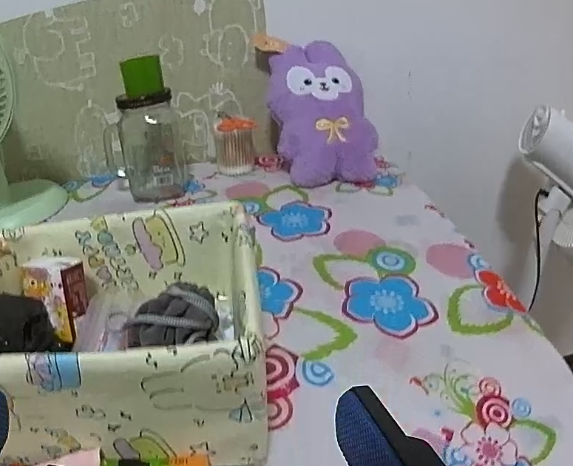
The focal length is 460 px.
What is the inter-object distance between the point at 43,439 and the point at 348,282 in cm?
27.9

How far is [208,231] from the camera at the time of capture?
12.70 inches

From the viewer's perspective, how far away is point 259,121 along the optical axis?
2.297ft

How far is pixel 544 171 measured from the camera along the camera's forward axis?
0.649m

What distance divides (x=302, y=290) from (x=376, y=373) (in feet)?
0.371

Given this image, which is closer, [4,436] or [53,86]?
[4,436]

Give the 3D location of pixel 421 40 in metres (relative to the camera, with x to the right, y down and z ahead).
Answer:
(0.236, -0.311, 0.682)

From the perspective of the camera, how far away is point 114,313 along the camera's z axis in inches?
10.92

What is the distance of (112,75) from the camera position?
62.6 centimetres

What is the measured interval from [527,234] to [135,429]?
3.006ft

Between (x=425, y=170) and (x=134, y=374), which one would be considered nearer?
(x=134, y=374)

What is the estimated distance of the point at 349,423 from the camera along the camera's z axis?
110 mm

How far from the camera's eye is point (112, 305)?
287mm

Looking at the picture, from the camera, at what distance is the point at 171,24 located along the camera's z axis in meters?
0.610

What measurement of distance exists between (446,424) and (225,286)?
18.9 cm

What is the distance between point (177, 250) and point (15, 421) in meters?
0.168

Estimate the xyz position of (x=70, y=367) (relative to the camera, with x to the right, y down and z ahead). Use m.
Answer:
(-0.094, 0.060, 0.180)

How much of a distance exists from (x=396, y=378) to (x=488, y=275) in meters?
0.169

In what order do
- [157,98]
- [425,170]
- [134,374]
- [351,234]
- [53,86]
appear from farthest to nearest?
1. [425,170]
2. [53,86]
3. [157,98]
4. [351,234]
5. [134,374]

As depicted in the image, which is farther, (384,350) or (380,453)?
(384,350)

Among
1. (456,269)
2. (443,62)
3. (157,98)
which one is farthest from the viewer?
(443,62)

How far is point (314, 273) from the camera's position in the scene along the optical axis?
416mm

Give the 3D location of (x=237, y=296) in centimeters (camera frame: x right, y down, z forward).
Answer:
(-2.7, 3.6, 25.7)
